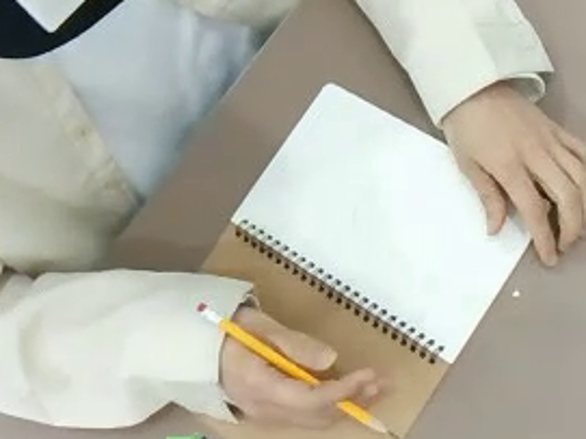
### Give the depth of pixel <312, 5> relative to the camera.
66.2 cm

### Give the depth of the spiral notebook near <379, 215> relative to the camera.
59.1 cm

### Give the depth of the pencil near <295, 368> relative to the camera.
52.7 cm

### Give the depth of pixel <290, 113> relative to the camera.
63.8 cm

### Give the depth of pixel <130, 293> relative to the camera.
56.0 cm

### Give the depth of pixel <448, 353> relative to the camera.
54.7 cm

